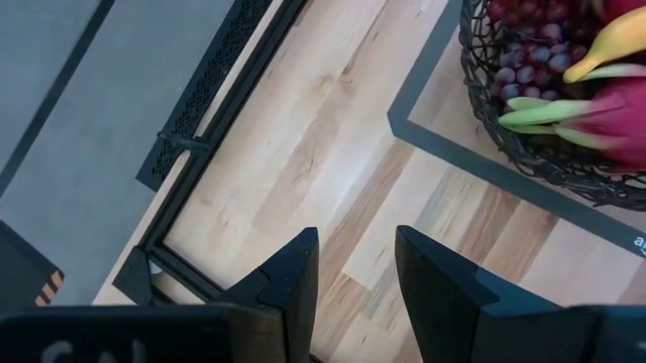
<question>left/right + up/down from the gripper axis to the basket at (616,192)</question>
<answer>9.3 in right, then 1.7 in down</answer>
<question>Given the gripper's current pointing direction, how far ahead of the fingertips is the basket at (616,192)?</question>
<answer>Around 6.3 in</answer>
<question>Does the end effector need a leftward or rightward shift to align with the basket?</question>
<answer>Right</answer>
